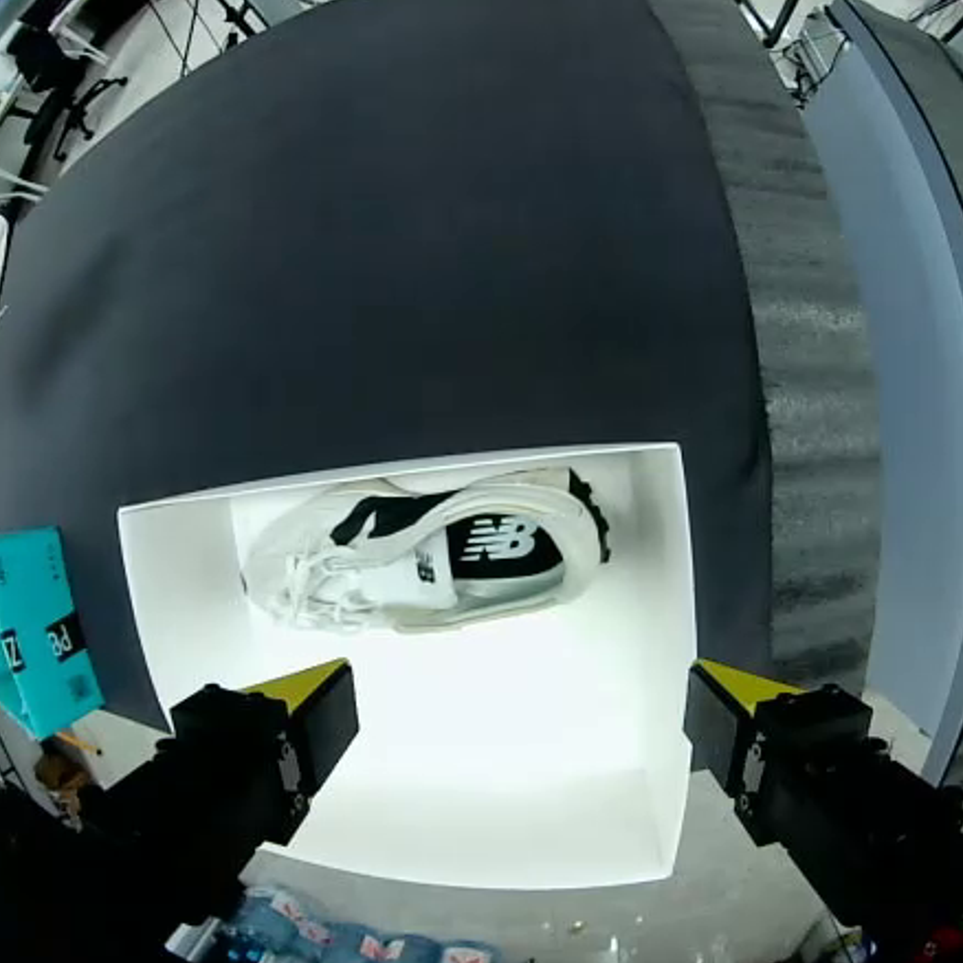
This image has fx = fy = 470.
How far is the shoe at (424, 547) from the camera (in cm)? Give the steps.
Real size ~ 8.8 cm
Edges: (421, 494), (430, 628)
Apparent size = sqrt((430 - 421)**2 + (628 - 494)**2) = 134 px
Depth = focal length * real size / apparent size = 470 * 8.8 / 134 = 30.9 cm
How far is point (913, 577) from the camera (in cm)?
33.6
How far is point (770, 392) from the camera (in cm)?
33.3
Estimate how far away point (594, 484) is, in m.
0.352
